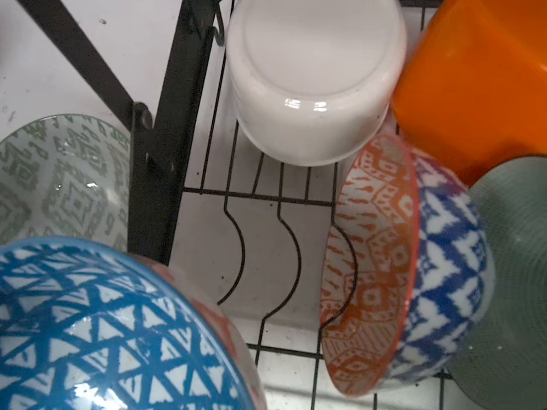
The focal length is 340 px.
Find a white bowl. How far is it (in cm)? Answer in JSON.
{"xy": [317, 26], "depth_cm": 18.6}
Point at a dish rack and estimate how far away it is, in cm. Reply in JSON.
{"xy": [251, 208], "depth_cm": 24.7}
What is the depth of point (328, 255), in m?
0.222
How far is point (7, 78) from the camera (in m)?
0.291
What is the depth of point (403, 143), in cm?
13.5
